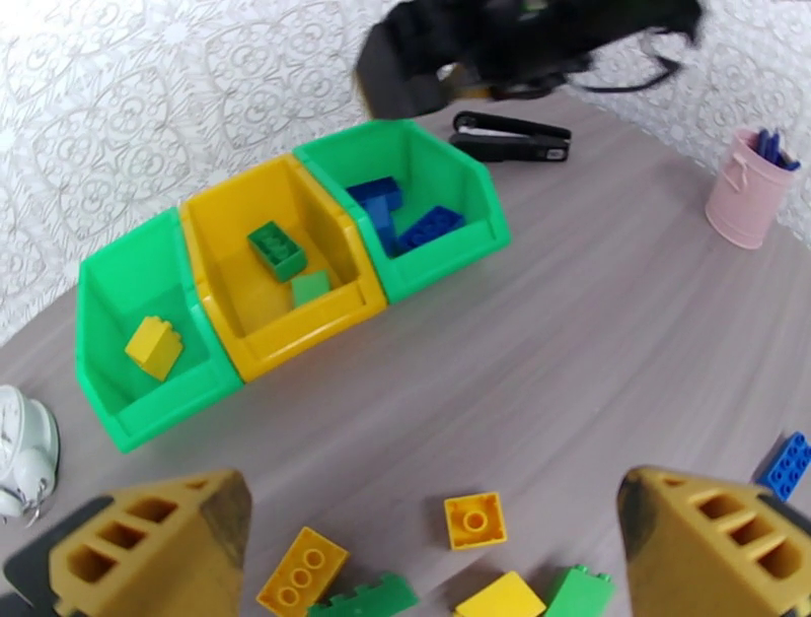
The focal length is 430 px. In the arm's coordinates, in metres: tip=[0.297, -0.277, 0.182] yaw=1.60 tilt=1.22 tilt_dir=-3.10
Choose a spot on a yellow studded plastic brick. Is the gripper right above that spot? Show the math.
Yellow studded plastic brick: at (474, 517)
Where the gripper would land: (432, 566)
Offset right in the image ≈ 0.025 m
Offset up in the image ≈ 0.029 m
Image right, in the arm's axes = (cos(yaw), sin(yaw)) = (cos(1.60), sin(1.60)) = (-0.029, 1.000)
Image up, in the arm's axes = (-sin(yaw), cos(yaw)) = (-1.000, -0.029)
Move = offset right × image right + offset up × image up = 0.025 × (-0.029, 1.000) + 0.029 × (-1.000, -0.029) = (-0.030, 0.024) m
Target = tip + move = (0.297, -0.277) + (-0.030, 0.024) = (0.267, -0.253) m
Length of the move = √((-0.030)² + 0.024²) = 0.038 m
Lined up (within 0.02 m)? 0.038 ≥ 0.02, so no
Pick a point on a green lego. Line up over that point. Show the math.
Green lego: at (392, 596)
Where the gripper would land: (432, 566)
Offset right in the image ≈ -0.022 m
Offset up in the image ≈ -0.021 m
Image right, in the arm's axes = (cos(yaw), sin(yaw)) = (cos(1.60), sin(1.60)) = (-0.029, 1.000)
Image up, in the arm's axes = (-sin(yaw), cos(yaw)) = (-1.000, -0.029)
Move = offset right × image right + offset up × image up = -0.022 × (-0.029, 1.000) + (-0.021) × (-1.000, -0.029) = (0.022, -0.021) m
Target = tip + move = (0.297, -0.277) + (0.022, -0.021) = (0.319, -0.298) m
Length of the move = √(0.022² + (-0.021)²) = 0.030 m
Lined up already (within 0.02 m)? 0.030 ≥ 0.02, so no
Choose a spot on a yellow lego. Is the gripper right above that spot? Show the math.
Yellow lego: at (310, 564)
Where the gripper would land: (432, 566)
Offset right in the image ≈ -0.073 m
Offset up in the image ≈ -0.005 m
Image right, in the arm's axes = (cos(yaw), sin(yaw)) = (cos(1.60), sin(1.60)) = (-0.029, 1.000)
Image up, in the arm's axes = (-sin(yaw), cos(yaw)) = (-1.000, -0.029)
Move = offset right × image right + offset up × image up = -0.073 × (-0.029, 1.000) + (-0.005) × (-1.000, -0.029) = (0.007, -0.073) m
Target = tip + move = (0.297, -0.277) + (0.007, -0.073) = (0.304, -0.350) m
Length of the move = √(0.007² + (-0.073)²) = 0.073 m
Lined up (within 0.02 m)? 0.073 ≥ 0.02, so no
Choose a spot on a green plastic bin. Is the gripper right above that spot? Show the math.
Green plastic bin: at (139, 277)
Where the gripper would land: (432, 566)
Offset right in the image ≈ -0.280 m
Offset up in the image ≈ 0.213 m
Image right, in the arm's axes = (cos(yaw), sin(yaw)) = (cos(1.60), sin(1.60)) = (-0.029, 1.000)
Image up, in the arm's axes = (-sin(yaw), cos(yaw)) = (-1.000, -0.029)
Move = offset right × image right + offset up × image up = -0.280 × (-0.029, 1.000) + 0.213 × (-1.000, -0.029) = (-0.205, -0.286) m
Target = tip + move = (0.297, -0.277) + (-0.205, -0.286) = (0.092, -0.563) m
Length of the move = √((-0.205)² + (-0.286)²) = 0.352 m
Lined up (within 0.02 m)? 0.352 ≥ 0.02, so no
